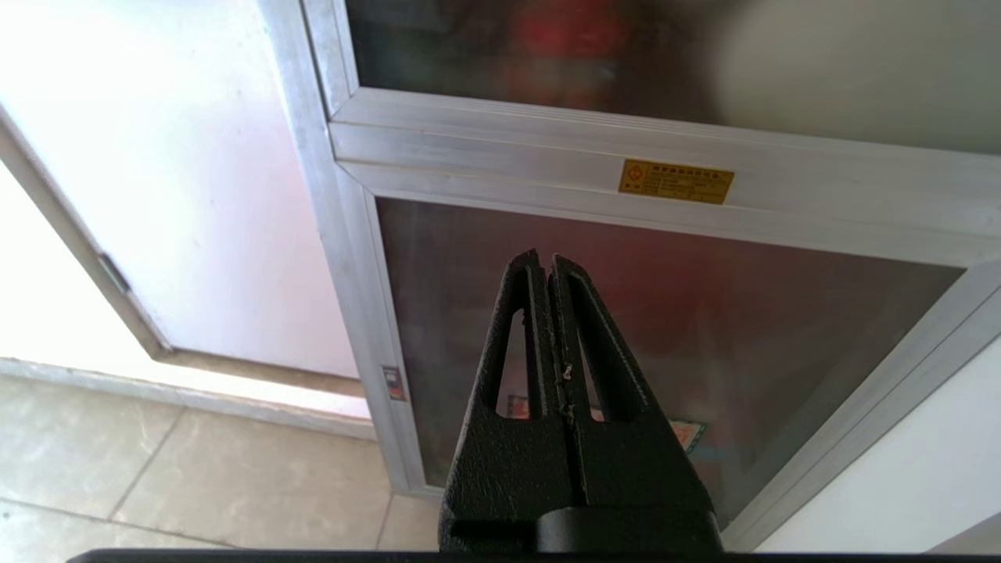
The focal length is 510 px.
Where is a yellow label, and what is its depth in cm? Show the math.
Position in the image: (675, 180)
Opposite edges: (621, 175), (729, 188)
Apparent size = √((729 − 621)² + (188 − 175)²) = 109 px
Real size ≈ 8.5 cm
Depth = focal length × real size / apparent size = 510 × 8.5 / 109 = 39.8 cm
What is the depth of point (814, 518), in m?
0.690
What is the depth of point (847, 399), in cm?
54.0
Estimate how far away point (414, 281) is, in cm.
54.6
